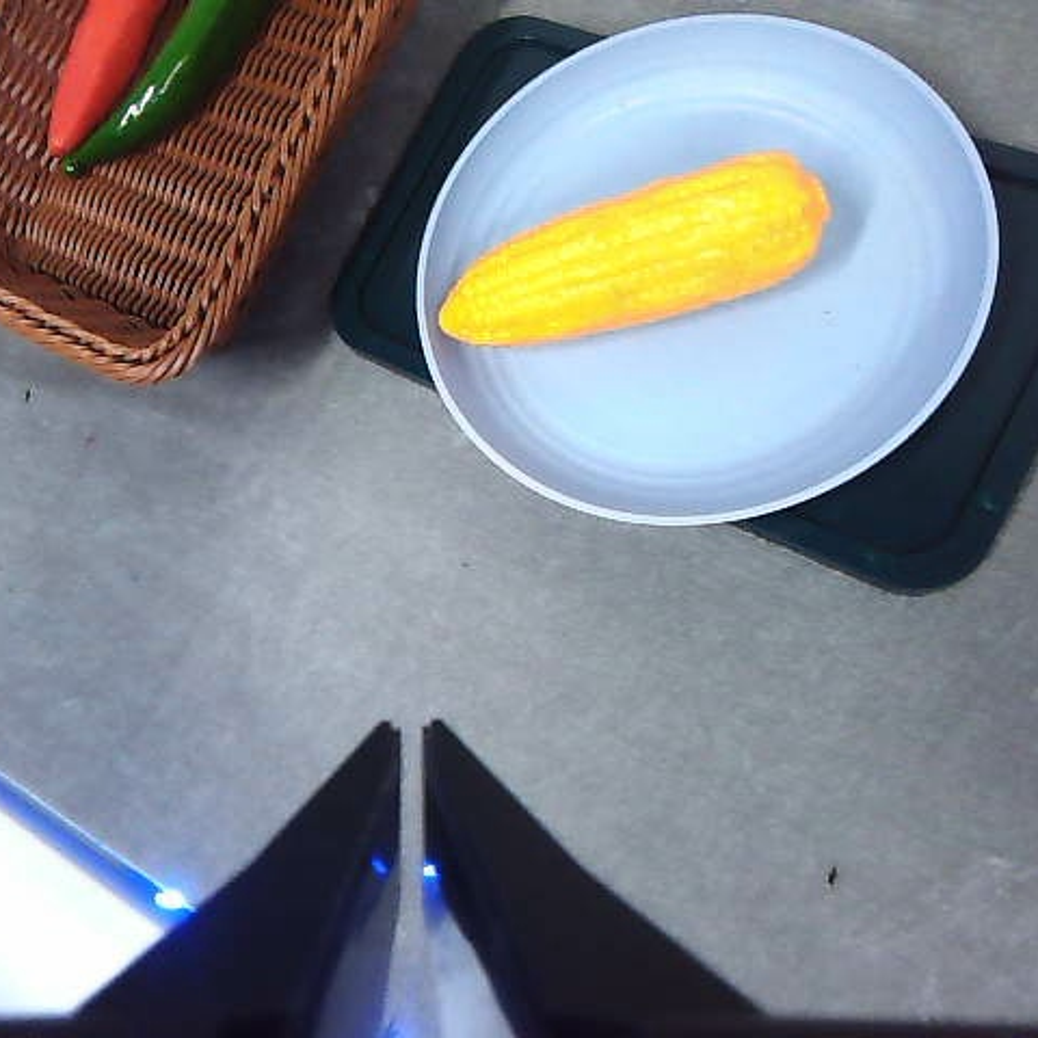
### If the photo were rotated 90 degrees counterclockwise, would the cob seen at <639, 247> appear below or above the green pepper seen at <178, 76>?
Above

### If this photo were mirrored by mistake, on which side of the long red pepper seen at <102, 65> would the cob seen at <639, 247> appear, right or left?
Left

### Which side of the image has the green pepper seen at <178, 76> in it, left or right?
Left

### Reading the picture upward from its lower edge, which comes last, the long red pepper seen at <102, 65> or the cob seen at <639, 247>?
The long red pepper

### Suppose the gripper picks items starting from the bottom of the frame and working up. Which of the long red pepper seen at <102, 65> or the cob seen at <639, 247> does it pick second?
The long red pepper

